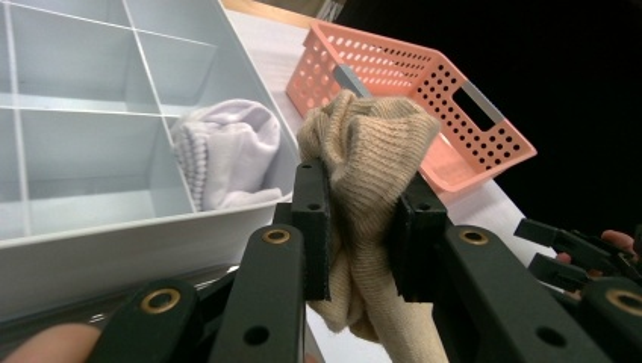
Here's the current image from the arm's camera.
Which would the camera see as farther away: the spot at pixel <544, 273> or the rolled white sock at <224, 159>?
Looks like the spot at pixel <544, 273>.
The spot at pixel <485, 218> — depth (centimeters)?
It's 43.3 centimeters away.
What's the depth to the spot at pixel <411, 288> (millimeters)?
I'd say 83 millimeters.
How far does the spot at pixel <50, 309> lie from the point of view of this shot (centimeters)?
About 15.1 centimeters from the camera.
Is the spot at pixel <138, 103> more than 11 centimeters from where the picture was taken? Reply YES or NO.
YES
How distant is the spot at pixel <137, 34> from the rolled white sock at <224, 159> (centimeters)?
My estimate is 12.2 centimeters.
